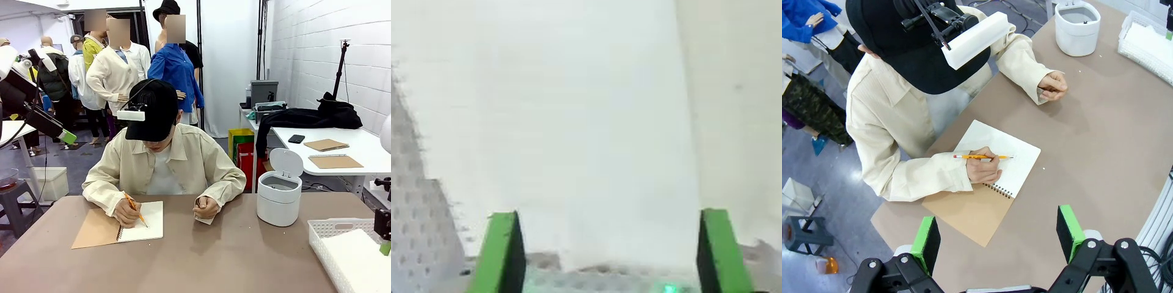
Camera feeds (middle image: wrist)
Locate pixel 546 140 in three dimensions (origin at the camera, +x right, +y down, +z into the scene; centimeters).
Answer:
(-1.9, -0.3, 23.6)

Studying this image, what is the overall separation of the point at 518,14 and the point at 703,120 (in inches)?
3.50

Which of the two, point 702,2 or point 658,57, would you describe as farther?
point 658,57

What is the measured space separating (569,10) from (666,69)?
1.81 inches

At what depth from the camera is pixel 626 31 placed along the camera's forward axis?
0.189 metres

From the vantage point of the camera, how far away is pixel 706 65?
0.194 meters

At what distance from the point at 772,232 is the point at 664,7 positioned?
13.3 centimetres

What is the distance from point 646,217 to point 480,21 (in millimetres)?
131

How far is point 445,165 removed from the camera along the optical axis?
25.9 centimetres

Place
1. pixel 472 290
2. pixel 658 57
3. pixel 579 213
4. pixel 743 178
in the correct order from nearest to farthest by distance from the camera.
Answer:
1. pixel 472 290
2. pixel 658 57
3. pixel 743 178
4. pixel 579 213

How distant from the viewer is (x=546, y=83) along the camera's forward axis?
213mm

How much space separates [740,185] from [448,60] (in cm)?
14.4

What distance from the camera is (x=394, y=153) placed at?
9.62 inches

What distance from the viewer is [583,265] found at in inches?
11.46

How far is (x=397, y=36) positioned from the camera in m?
0.209

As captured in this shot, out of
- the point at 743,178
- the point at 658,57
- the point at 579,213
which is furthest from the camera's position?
the point at 579,213

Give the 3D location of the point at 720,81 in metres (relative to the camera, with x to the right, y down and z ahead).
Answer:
(0.053, -0.026, 0.197)

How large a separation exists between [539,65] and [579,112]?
28 millimetres

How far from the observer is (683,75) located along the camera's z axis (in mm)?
199

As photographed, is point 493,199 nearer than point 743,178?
No

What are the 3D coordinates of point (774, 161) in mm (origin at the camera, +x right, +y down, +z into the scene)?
(82, 7, 211)

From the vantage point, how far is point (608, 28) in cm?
19.0

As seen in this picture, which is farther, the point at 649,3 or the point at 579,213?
the point at 579,213
